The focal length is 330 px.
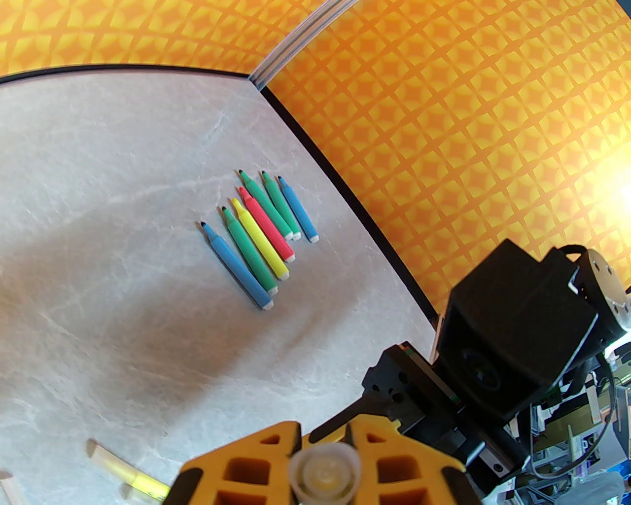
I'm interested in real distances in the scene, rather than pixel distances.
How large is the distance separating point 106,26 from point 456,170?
2.286 feet

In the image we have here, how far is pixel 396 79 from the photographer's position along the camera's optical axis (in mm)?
604

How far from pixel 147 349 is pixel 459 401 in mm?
236

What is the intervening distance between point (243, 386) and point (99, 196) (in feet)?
0.778

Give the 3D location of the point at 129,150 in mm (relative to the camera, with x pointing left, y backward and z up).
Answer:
(218, -325, 136)

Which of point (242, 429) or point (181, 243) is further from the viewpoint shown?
point (181, 243)

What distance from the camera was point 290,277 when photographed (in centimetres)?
42.6

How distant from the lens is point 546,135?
1.655ft

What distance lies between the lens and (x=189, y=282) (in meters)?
0.311

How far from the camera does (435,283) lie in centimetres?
73.6

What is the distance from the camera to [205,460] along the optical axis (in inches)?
2.50

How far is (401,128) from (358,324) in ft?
1.398

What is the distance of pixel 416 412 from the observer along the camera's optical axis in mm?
139

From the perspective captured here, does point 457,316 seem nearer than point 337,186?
Yes

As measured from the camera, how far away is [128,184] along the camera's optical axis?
0.306m

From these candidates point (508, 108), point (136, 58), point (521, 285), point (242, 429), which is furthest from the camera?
point (508, 108)

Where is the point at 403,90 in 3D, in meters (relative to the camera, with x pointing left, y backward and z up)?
(-0.187, -0.607, 0.370)
